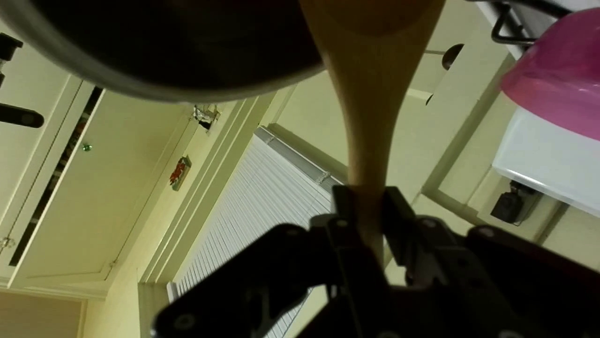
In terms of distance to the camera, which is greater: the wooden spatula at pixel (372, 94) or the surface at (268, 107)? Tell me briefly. the surface at (268, 107)
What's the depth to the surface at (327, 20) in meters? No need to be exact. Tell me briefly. 0.12m, roughly.
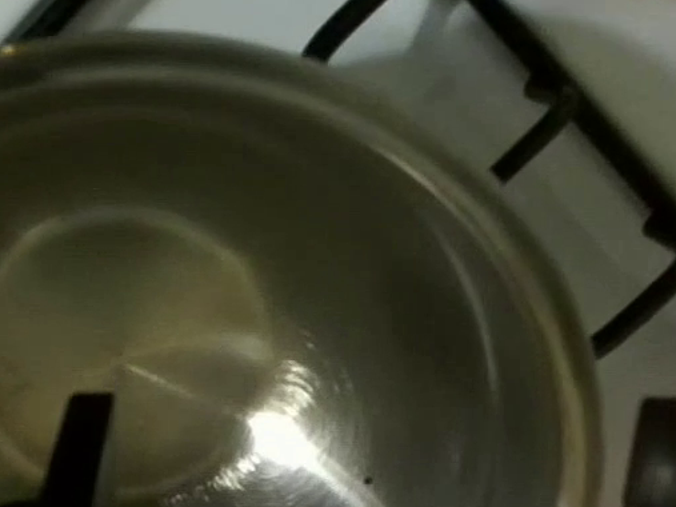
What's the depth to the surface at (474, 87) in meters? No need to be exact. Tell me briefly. 0.30m, roughly.
